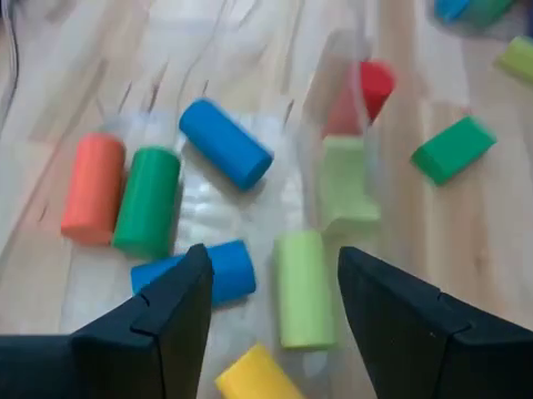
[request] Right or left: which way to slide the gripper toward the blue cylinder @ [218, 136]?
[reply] Left.
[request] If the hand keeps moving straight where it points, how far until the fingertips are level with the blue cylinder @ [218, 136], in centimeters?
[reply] Approximately 13.2 cm.
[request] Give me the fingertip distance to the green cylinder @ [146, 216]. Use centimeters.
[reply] Approximately 10.9 cm.
